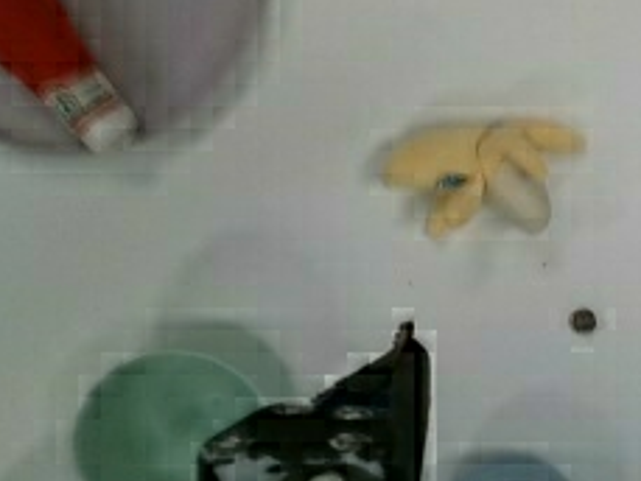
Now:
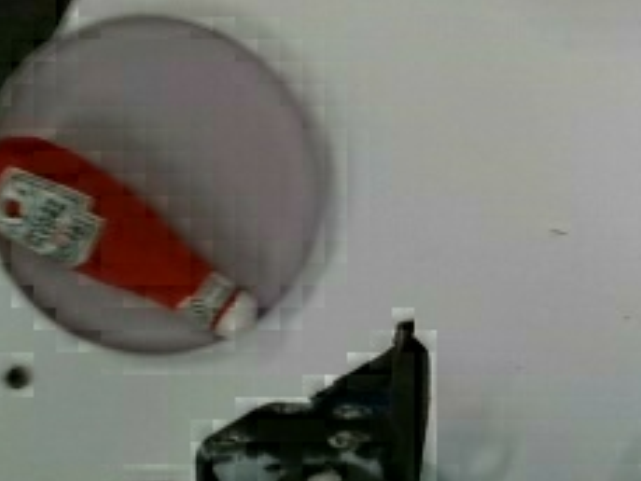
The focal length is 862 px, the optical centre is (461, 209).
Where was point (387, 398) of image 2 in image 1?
on the gripper
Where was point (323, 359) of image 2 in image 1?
hidden
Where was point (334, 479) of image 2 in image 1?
on the gripper
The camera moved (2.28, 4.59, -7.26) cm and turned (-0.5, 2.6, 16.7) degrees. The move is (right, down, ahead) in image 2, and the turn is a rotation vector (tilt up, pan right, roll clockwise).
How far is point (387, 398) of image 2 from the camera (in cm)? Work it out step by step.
In image 1: it moves with the camera, so can't triangulate
Depth by eye ≈ 12.8 cm
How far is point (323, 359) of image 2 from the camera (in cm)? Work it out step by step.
In image 1: hidden, so can't triangulate
Depth by eye ≈ 52.6 cm
